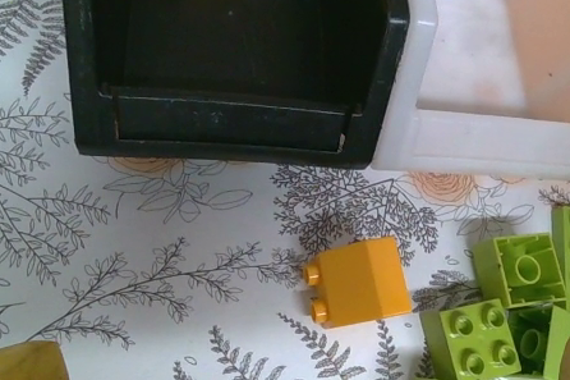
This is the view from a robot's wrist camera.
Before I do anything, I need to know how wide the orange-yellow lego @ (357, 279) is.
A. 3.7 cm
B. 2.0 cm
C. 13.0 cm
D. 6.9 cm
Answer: A
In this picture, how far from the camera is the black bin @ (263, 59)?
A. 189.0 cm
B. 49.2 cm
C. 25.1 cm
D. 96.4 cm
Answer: C
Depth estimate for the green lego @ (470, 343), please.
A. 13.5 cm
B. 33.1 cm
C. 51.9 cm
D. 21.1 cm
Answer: D
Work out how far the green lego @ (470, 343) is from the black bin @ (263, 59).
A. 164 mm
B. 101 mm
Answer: A
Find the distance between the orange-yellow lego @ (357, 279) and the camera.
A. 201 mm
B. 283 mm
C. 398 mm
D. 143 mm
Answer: A
